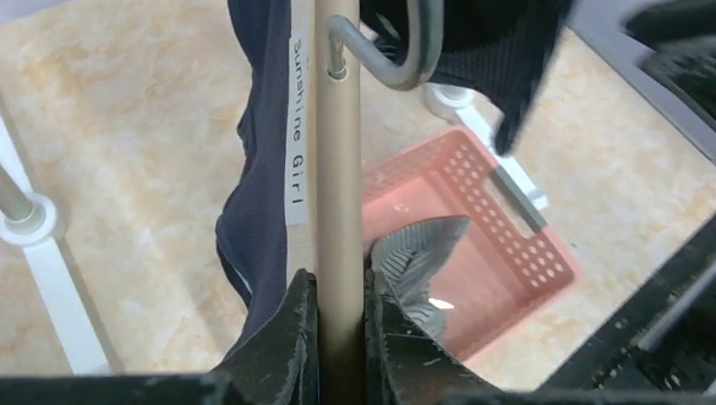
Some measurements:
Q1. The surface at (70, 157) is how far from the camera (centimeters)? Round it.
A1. Maybe 56 centimeters.

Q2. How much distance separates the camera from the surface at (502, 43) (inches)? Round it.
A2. Roughly 13 inches from the viewpoint.

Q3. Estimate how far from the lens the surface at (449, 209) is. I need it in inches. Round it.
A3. About 25 inches.

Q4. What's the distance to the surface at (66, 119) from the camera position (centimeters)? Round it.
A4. Roughly 58 centimeters.

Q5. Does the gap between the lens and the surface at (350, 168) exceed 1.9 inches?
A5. yes

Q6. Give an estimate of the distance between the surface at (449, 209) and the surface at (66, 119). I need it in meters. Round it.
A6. 0.45 meters

